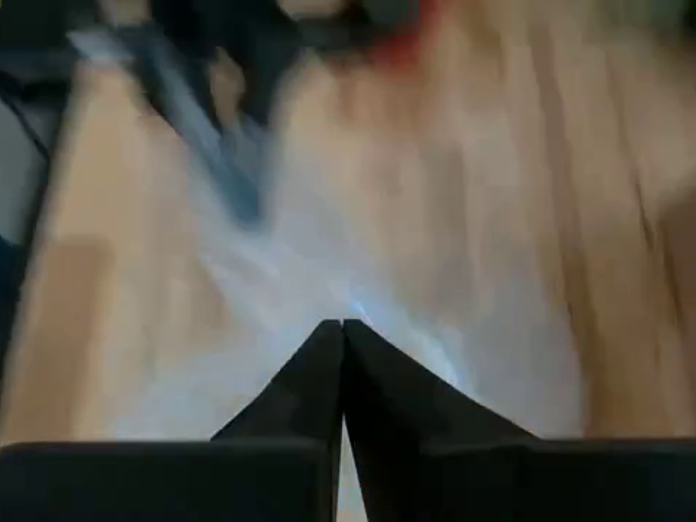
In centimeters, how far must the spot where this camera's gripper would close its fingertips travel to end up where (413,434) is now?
4.9

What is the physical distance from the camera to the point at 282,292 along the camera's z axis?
332mm

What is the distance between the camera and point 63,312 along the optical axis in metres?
0.31

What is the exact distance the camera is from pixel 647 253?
1.236ft

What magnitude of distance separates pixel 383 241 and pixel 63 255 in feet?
0.77

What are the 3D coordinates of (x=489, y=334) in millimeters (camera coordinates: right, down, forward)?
(98, 51, 339)

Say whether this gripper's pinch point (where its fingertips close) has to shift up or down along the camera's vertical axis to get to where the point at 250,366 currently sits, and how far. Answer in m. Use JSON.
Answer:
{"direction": "down", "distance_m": 0.051}

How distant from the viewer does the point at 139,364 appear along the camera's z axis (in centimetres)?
30.2

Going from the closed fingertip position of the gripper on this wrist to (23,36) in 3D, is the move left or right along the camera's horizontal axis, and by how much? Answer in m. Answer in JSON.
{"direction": "left", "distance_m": 0.108}

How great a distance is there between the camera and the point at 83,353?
0.982 ft

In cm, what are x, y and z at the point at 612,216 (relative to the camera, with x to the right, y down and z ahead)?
(20.5, -3.4, 38.5)

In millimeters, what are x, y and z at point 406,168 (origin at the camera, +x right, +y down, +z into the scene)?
(45, -73, 379)

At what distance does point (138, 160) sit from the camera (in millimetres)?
355

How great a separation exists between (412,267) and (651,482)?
31.5cm

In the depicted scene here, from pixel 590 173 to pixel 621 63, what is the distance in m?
0.12

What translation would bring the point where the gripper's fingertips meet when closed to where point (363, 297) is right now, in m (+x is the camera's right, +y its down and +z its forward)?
(0.009, 0.007, 0.228)

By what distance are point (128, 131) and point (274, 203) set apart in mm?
135

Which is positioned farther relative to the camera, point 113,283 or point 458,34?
point 458,34

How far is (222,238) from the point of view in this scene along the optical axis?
1.117 ft

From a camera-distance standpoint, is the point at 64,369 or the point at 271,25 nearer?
the point at 271,25

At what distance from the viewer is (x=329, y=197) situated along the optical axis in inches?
14.29

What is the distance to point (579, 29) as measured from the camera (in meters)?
0.45

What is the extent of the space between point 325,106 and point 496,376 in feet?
0.81

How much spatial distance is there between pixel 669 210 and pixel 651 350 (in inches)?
4.58

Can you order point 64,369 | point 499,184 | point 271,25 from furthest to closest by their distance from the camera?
point 499,184
point 64,369
point 271,25

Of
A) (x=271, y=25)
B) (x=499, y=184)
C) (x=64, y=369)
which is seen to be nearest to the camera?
(x=271, y=25)
